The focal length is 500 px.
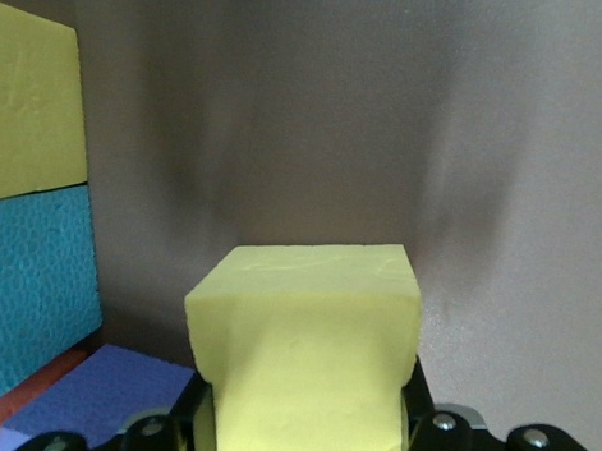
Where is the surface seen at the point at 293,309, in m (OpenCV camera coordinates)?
(-0.002, 0.022, 0.132)

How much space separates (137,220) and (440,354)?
130 mm

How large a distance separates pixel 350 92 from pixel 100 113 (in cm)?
9.7

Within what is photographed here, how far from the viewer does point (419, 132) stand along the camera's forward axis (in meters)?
0.177

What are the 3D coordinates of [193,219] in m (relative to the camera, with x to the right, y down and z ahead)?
(-0.041, -0.003, 0.197)

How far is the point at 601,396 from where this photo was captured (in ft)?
0.609

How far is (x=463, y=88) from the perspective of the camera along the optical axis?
0.563 ft

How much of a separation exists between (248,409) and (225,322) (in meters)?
0.025

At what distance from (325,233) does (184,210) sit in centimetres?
5.5

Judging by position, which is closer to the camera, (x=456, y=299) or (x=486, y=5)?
(x=486, y=5)

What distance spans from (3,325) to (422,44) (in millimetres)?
164

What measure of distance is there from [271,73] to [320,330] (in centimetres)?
9.8

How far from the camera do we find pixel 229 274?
151mm

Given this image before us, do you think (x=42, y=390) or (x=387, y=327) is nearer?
(x=387, y=327)

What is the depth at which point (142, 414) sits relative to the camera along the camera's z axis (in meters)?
0.127

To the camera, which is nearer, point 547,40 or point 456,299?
point 547,40

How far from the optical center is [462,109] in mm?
173

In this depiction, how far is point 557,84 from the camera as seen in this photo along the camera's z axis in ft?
0.546

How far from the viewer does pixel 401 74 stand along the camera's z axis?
174 mm

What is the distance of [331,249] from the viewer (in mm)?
182

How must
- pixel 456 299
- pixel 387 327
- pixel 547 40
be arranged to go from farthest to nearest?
pixel 456 299, pixel 547 40, pixel 387 327

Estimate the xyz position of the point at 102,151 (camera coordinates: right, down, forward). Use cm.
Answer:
(-7.7, -2.9, 19.8)

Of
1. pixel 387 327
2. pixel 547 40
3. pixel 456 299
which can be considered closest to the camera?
pixel 387 327
